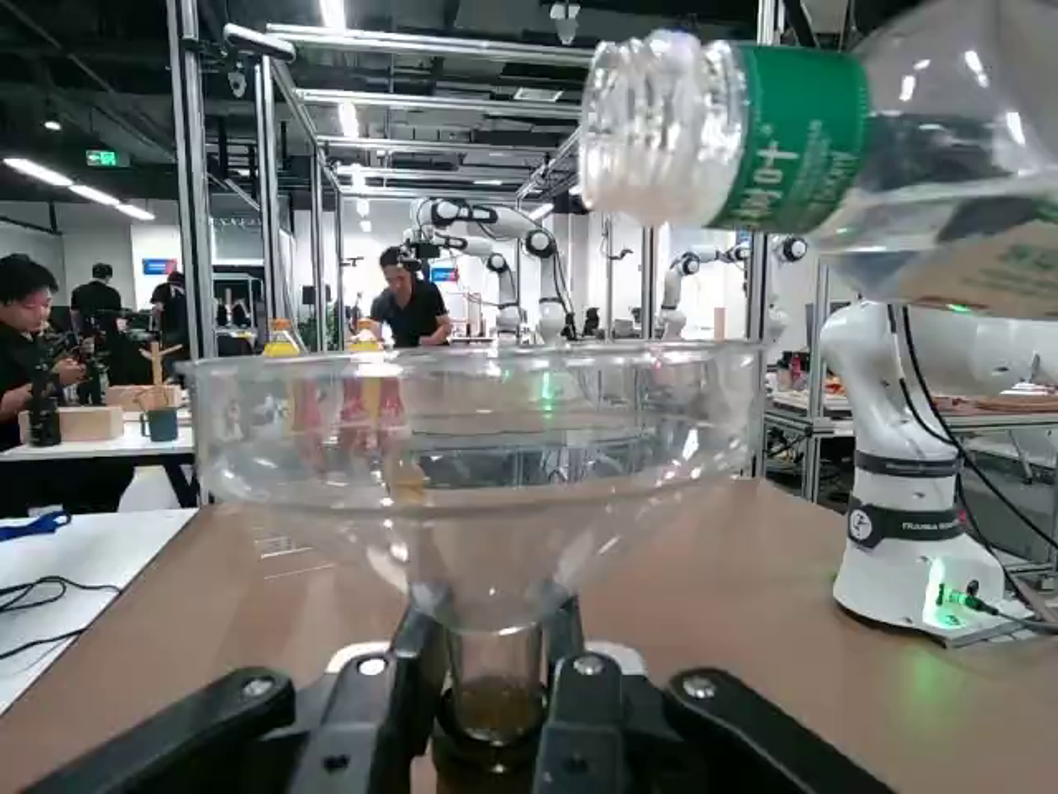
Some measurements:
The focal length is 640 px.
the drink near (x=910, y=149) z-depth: 18.3 centimetres.
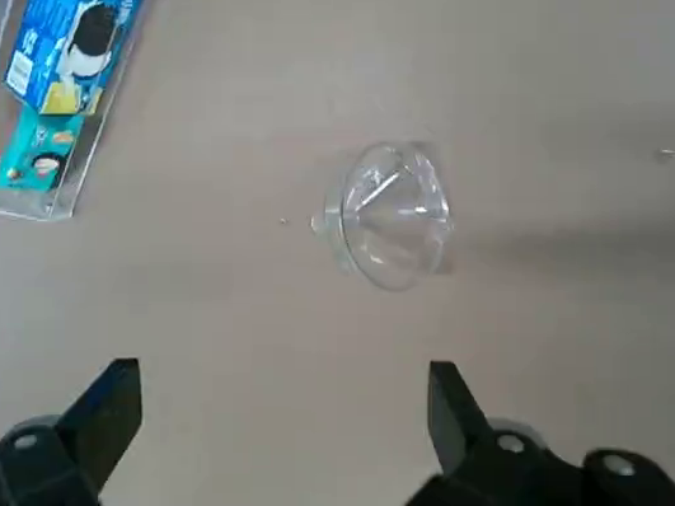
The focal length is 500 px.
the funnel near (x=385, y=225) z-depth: 43.0 centimetres.
